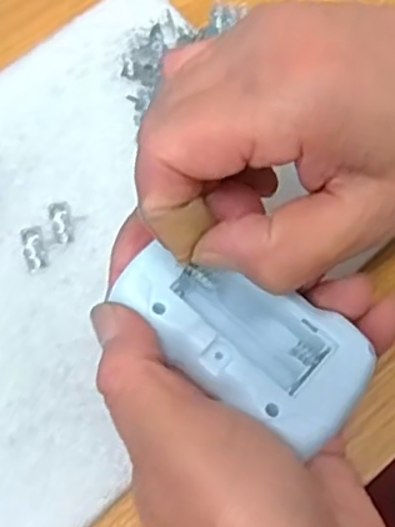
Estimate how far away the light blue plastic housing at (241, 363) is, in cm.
24.3
